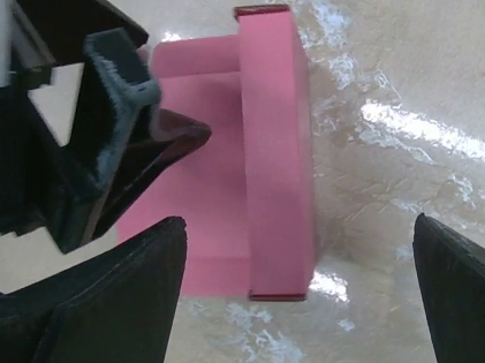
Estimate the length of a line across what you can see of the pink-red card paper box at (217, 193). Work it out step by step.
True size ~ 15.2 cm
Edge pixels: (217, 37), (217, 294)
Apparent size = 294 - 37 = 257 px
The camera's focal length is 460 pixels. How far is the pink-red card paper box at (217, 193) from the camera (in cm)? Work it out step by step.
Depth = focal length * true size / apparent size = 460 * 15.2 / 257 = 27.2 cm
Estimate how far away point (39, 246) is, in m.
0.300
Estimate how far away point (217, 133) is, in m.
0.281
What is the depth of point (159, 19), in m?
0.291
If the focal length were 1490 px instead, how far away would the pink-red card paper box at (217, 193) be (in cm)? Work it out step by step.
Depth = focal length * true size / apparent size = 1490 * 15.2 / 257 = 88.1 cm
